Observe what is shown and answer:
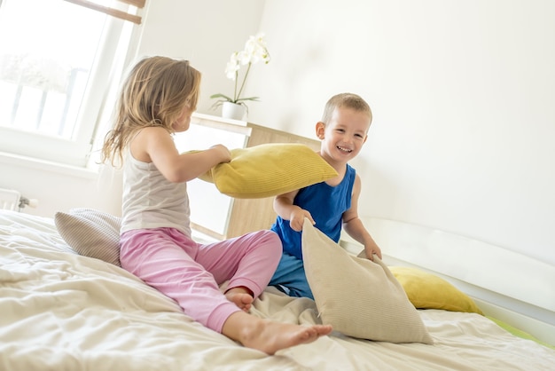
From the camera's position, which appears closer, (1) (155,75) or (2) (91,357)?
(2) (91,357)

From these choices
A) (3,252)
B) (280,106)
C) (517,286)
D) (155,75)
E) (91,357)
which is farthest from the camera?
(280,106)

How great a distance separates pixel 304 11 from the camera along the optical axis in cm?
321

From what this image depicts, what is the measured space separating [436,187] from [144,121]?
1.32 m

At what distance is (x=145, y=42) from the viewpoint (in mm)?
3102

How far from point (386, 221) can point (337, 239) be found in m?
0.77

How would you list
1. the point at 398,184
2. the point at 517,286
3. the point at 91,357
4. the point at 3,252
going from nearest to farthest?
the point at 91,357, the point at 3,252, the point at 517,286, the point at 398,184

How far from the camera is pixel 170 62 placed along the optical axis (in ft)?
5.34

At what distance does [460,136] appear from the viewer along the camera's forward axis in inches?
91.8

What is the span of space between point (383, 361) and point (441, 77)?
1.65 metres

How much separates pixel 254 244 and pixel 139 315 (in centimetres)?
44

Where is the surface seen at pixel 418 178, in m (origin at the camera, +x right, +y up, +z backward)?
(0.60, 0.03, -2.44)

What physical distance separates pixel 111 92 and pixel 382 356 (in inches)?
95.6

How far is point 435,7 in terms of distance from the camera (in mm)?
2520

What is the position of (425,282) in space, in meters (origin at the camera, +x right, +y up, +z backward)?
(0.49, -0.32, -1.89)

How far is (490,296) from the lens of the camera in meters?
2.12

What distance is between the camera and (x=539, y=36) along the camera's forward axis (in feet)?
7.07

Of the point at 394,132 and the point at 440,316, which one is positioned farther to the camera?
the point at 394,132

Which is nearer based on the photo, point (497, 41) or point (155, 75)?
point (155, 75)

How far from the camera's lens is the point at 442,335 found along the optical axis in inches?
59.0

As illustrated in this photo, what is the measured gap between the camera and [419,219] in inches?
94.1

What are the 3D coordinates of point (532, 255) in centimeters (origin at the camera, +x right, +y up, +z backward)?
(92, -25, -204)

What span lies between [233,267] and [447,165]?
1262 mm
